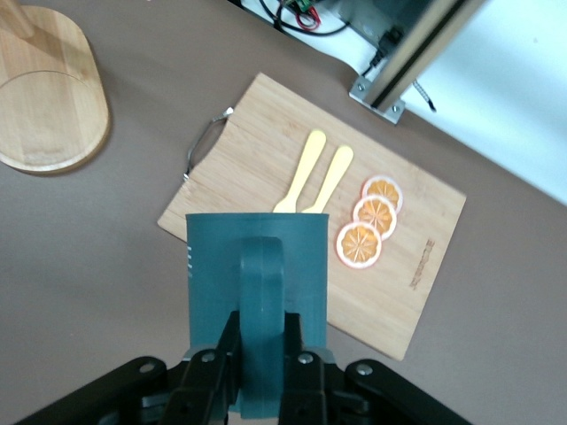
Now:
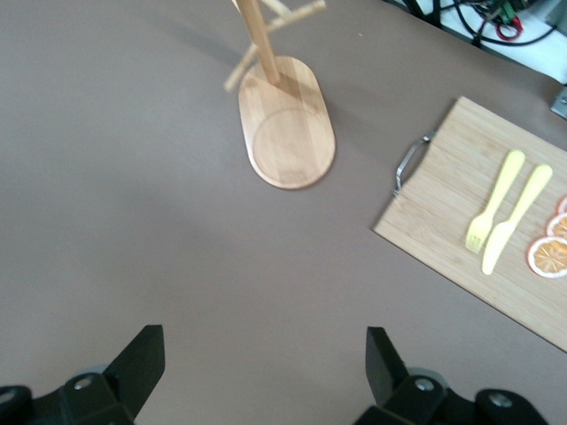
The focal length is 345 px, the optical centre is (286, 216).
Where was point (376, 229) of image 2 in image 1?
[159, 222]
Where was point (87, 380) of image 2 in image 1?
on the gripper
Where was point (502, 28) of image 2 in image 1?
[302, 17]
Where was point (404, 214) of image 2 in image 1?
[194, 202]
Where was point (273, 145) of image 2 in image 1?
[17, 115]
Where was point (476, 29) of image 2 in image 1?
[274, 12]
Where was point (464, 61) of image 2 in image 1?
[264, 41]
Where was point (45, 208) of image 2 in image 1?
out of view
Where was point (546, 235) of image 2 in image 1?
[352, 220]
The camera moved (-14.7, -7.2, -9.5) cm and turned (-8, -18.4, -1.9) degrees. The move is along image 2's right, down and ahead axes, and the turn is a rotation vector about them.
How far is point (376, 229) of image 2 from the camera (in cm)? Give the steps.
In image 1: (159, 222)
Lens distortion: small
Corrected for the turn = (159, 222) rotated by (8, 18.4, 1.9) degrees = (275, 172)
Shift in x = 275 - 376 = -101 px
Pixels from centre = 275 - 286 = -11 px
Depth = (focal length * move right - pixels from centre * move ahead) / shift = (345 * (-14.7) - (-11) * (-9.5)) / (-101) = (-5071.5 - 104.5) / (-101) = -5176 / (-101) = 51.2 cm
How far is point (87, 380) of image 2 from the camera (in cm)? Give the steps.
In image 1: it moves with the camera, so can't triangulate
Depth by eye ≈ 10.5 cm
